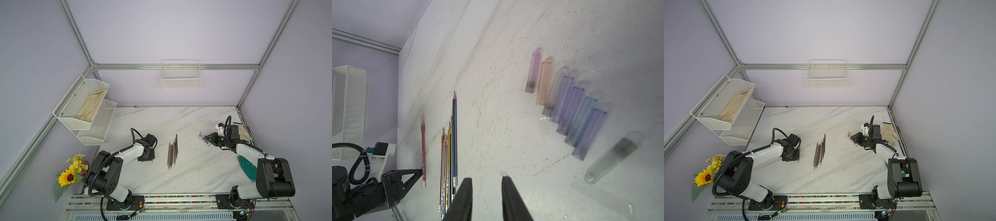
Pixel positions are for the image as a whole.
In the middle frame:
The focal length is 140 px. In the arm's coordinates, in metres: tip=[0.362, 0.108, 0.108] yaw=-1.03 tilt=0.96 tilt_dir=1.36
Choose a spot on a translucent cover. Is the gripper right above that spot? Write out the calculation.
Translucent cover: at (422, 119)
Spot straight below the gripper: (546, 161)
Offset right in the picture ≈ -0.383 m
Offset up in the picture ≈ 0.052 m
Picture right, in the arm's axes = (cos(yaw), sin(yaw)) = (cos(-1.03), sin(-1.03)) = (0.515, -0.857)
Picture up, in the arm's axes = (-sin(yaw), cos(yaw)) = (0.857, 0.515)
Move = offset right × picture right + offset up × picture up = -0.383 × (0.515, -0.857) + 0.052 × (0.857, 0.515) = (-0.153, 0.355) m
Target = tip + move = (0.362, 0.108) + (-0.153, 0.355) = (0.209, 0.463) m
Distance to move = √((-0.153)² + 0.355²) = 0.387 m
Lined up (within 0.02 m)? 0.387 ≥ 0.02, so no
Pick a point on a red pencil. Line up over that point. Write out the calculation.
Red pencil: at (423, 151)
Spot straight below the gripper: (546, 161)
Offset right in the picture ≈ -0.368 m
Offset up in the picture ≈ -0.038 m (measured in the arm's xy plane; from this camera angle, the point appears above the landing spot)
Picture right, in the arm's axes = (cos(yaw), sin(yaw)) = (cos(-1.03), sin(-1.03)) = (0.515, -0.857)
Picture up, in the arm's axes = (-sin(yaw), cos(yaw)) = (0.857, 0.515)
Move = offset right × picture right + offset up × picture up = -0.368 × (0.515, -0.857) + (-0.038) × (0.857, 0.515) = (-0.222, 0.296) m
Target = tip + move = (0.362, 0.108) + (-0.222, 0.296) = (0.140, 0.404) m
Distance to move = √((-0.222)² + 0.296²) = 0.370 m
Lined up already (within 0.02 m)? 0.370 ≥ 0.02, so no
